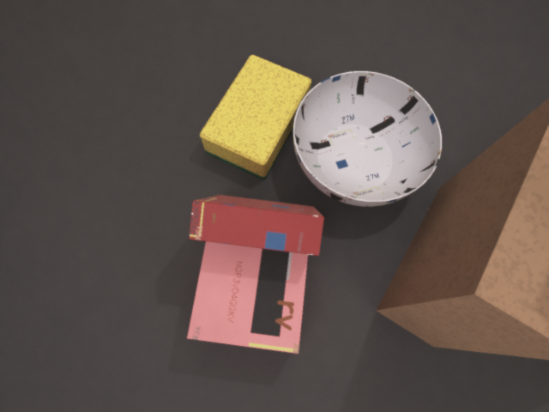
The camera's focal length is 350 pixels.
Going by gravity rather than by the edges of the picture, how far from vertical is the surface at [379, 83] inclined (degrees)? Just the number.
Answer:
9
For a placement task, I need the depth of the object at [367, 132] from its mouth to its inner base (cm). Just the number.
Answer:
4.3
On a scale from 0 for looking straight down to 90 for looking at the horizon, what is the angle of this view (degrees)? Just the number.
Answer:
19
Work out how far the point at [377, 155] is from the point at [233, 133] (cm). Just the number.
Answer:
13.2
